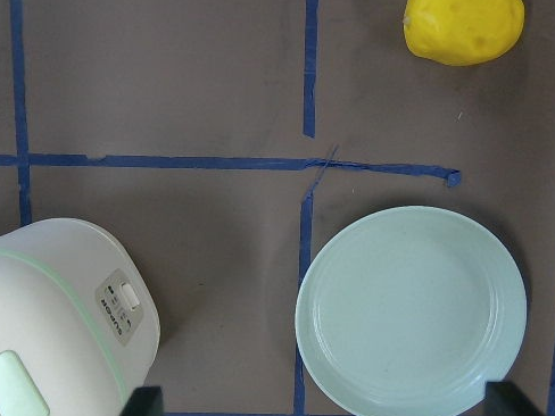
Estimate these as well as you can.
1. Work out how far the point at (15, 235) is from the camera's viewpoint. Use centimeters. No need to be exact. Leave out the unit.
37
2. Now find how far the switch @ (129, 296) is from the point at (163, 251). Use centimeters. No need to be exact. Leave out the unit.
8
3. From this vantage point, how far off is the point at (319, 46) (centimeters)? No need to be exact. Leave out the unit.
43
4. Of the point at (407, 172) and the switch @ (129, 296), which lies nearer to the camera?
switch @ (129, 296)
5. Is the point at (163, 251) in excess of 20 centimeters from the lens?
yep
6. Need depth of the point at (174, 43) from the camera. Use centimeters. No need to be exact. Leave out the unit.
43
